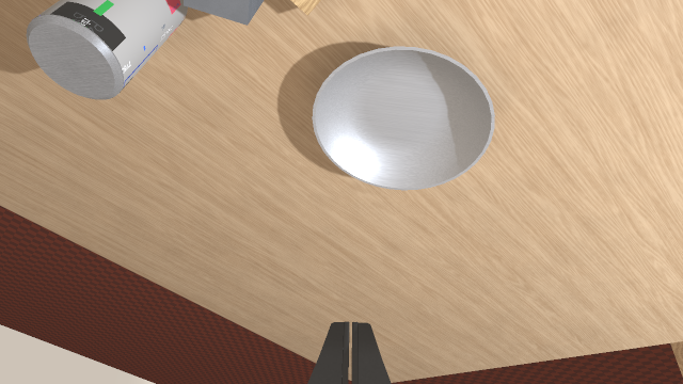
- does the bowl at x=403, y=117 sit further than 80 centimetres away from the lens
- No.
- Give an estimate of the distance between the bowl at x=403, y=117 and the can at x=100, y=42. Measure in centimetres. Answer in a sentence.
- From the bowl at x=403, y=117 to the can at x=100, y=42 it is 26.9 centimetres.
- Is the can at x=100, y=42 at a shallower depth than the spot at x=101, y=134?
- Yes.
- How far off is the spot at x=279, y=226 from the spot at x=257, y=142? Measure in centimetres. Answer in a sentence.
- A string stretched from the spot at x=257, y=142 to the spot at x=279, y=226 would measure 16.4 centimetres.
